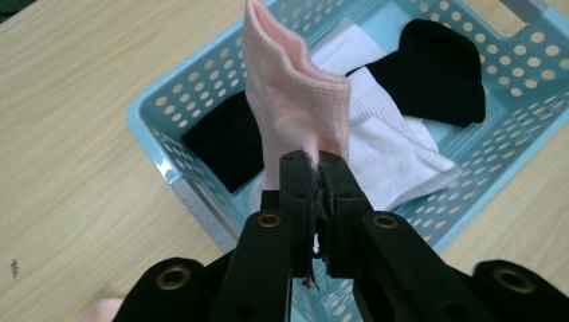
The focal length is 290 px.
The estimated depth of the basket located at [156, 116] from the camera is 8.7 in.
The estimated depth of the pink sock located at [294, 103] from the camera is 4.9 in.
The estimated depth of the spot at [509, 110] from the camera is 11.2 in.
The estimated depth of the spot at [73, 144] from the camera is 11.0 in.
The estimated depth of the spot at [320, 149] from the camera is 5.2 in.
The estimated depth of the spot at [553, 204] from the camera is 11.0 in.
